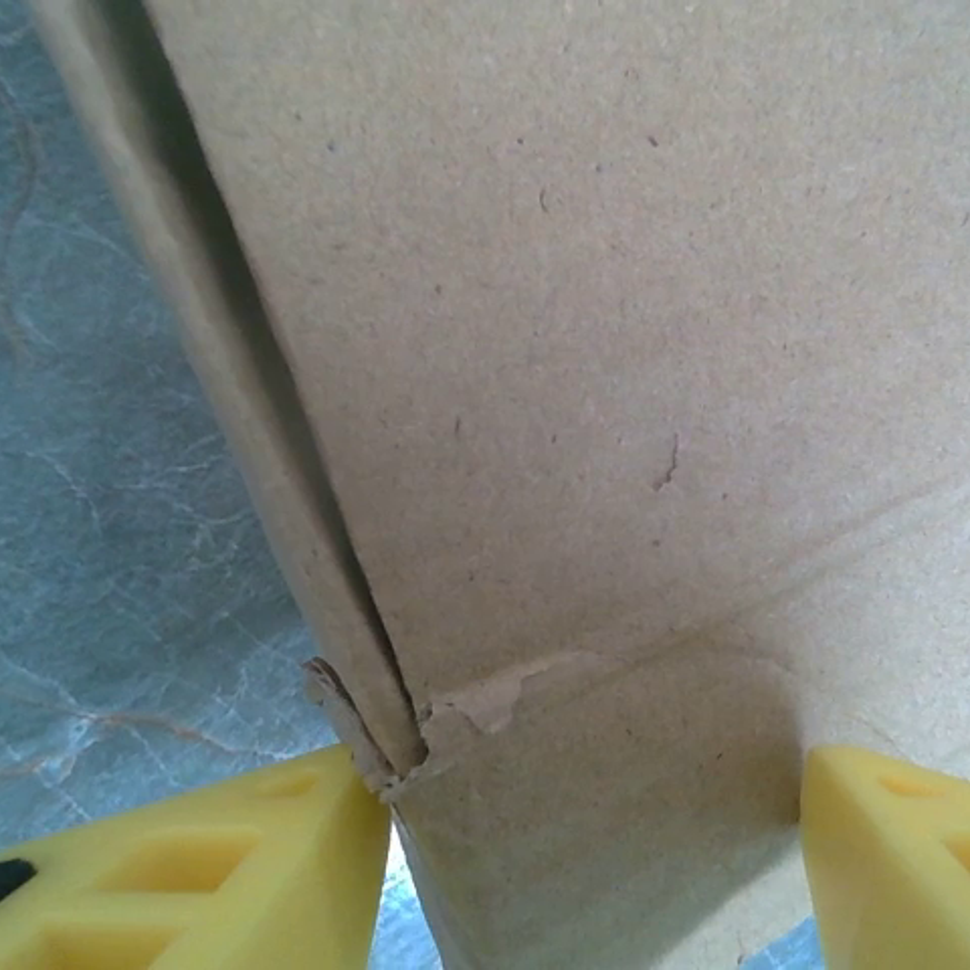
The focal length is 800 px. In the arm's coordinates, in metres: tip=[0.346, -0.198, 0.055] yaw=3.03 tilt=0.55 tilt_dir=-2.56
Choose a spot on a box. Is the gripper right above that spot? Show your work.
Box: at (722, 389)
Going straight down, the gripper lands at: (594, 781)
Error right in the image ~ 0.008 m
Error up in the image ~ 0.045 m
Image right, in the arm's axes = (cos(yaw), sin(yaw)) = (cos(3.03), sin(3.03)) = (-0.994, 0.111)
Image up, in the arm's axes = (-sin(yaw), cos(yaw)) = (-0.111, -0.994)
Move = error right * image right + error up * image up = 0.008 * (-0.994, 0.111) + 0.045 * (-0.111, -0.994) = (-0.013, -0.044) m
New position = tip + move = (0.346, -0.198) + (-0.013, -0.044) = (0.333, -0.242) m
Length of the move = sqrt((-0.013)**2 + (-0.044)**2) = 0.046 m
Lined up (within 0.02 m)? 0.046 >= 0.02, so no
